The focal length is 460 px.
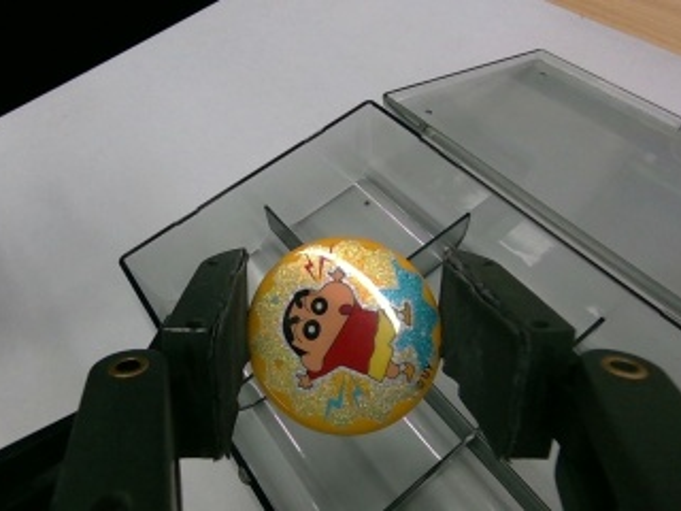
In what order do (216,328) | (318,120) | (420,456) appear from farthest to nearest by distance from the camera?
(318,120) → (420,456) → (216,328)

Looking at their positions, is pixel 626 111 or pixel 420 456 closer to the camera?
pixel 420 456

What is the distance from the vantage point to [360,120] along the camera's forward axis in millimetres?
200

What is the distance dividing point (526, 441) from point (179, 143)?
0.24 meters

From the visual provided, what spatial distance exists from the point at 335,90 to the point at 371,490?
0.696 ft

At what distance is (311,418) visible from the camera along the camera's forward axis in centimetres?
8.4

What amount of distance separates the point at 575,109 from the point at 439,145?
0.347ft

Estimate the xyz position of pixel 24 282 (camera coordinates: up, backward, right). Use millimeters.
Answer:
(-13, -219, -159)

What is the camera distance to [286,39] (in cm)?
30.6

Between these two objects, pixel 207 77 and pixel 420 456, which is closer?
pixel 420 456

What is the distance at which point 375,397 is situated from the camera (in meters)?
0.08

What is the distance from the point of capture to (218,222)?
0.603 feet

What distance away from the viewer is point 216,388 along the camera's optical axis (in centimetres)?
6.9

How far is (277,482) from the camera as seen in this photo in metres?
0.16

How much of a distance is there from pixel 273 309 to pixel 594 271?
0.11m

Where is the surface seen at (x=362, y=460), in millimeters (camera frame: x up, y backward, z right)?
(-72, -163, 8)

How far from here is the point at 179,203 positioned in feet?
0.78

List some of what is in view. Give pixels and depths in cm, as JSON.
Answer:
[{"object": "round yellow cartoon badge", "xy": [343, 333], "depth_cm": 8.6}]
